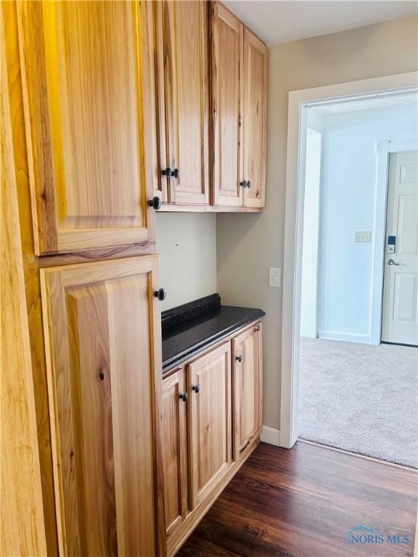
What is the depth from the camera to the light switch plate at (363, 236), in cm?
457.4
